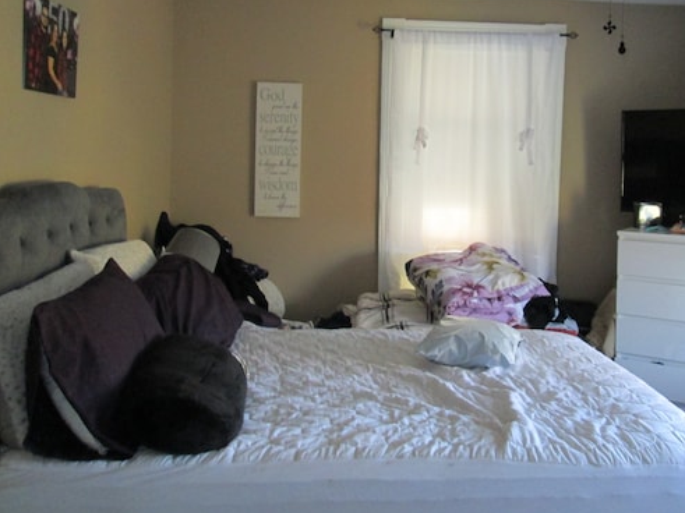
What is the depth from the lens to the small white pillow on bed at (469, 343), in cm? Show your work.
Edge pixels: (422, 340), (518, 350)
True span parallel to the image plane: about 34.9 cm
Span in pixels = sqrt((518 - 422)^2 + (350 - 340)^2) = 97 px
Focal length: about 620 px
Distance = focal length * true span / span in pixels = 620 * 34.9 / 97 = 223.1 cm
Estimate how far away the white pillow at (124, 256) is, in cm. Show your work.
Edge pixels: (73, 262), (151, 248)
True span parallel to the image plane: about 30.4 cm
Span in pixels = sqrt((151 - 73)^2 + (262 - 248)^2) = 79 px
Distance = focal length * true span / span in pixels = 620 * 30.4 / 79 = 238.6 cm
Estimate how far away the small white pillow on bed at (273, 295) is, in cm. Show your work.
Edge pixels: (265, 278), (283, 318)
True span parallel to the image plane: about 23.9 cm
Span in pixels = sqrt((283 - 265)^2 + (318 - 278)^2) = 44 px
Distance = focal length * true span / span in pixels = 620 * 23.9 / 44 = 336.8 cm
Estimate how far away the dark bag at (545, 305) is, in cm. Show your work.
Edge pixels: (544, 281), (544, 328)
True span parallel to the image plane: about 24.5 cm
Span in pixels = 328 - 281 = 47 px
Distance = focal length * true span / span in pixels = 620 * 24.5 / 47 = 323.2 cm
